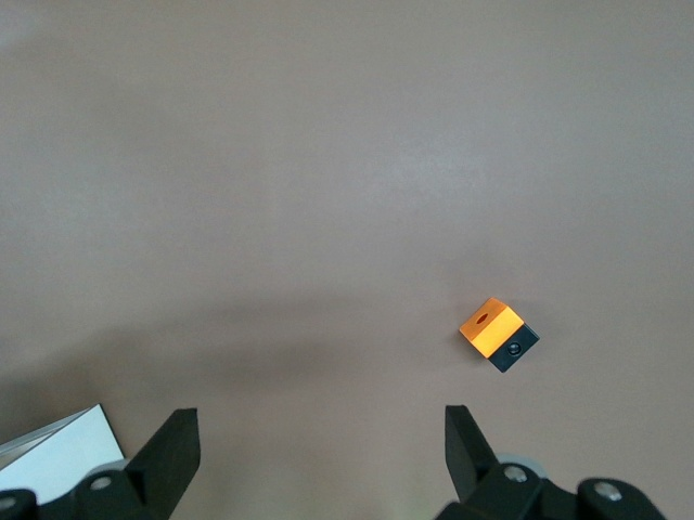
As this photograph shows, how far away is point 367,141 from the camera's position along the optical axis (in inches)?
24.82

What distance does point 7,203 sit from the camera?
25.78 inches

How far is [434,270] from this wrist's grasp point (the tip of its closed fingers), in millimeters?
504

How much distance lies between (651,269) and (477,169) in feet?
1.008

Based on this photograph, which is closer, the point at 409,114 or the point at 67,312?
the point at 409,114

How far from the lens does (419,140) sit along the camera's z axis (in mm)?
628

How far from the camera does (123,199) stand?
25.57 inches

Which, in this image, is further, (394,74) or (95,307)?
(95,307)

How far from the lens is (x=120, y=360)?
26.50 inches

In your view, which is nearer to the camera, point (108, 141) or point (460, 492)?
point (460, 492)

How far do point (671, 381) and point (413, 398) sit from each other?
40.5 cm

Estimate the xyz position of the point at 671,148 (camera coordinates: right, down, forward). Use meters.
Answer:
(0.478, -0.167, 0.616)

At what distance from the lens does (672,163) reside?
61.8cm

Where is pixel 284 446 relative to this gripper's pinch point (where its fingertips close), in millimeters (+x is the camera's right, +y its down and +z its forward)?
(-95, 242, 517)

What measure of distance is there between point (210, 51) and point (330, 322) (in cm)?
44.7

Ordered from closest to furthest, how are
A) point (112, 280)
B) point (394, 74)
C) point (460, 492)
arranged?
point (460, 492), point (394, 74), point (112, 280)

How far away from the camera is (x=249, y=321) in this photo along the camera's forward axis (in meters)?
0.661

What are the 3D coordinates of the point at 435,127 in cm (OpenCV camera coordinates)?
(12.8, -20.1, 62.6)

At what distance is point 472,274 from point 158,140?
523 mm

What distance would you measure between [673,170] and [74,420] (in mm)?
966

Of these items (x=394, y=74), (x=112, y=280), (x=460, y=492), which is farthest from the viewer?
(x=112, y=280)

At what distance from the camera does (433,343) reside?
2.154 feet

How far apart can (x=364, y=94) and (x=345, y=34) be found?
0.302 ft

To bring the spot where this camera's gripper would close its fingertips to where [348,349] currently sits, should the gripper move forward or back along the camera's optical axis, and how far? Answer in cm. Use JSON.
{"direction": "forward", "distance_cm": 49.8}

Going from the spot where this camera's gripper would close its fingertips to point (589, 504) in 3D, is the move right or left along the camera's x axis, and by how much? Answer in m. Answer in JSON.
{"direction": "right", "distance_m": 0.065}

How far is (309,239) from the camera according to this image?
647 millimetres

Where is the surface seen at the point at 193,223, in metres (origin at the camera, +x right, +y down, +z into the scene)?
(-0.242, -0.059, 0.649)
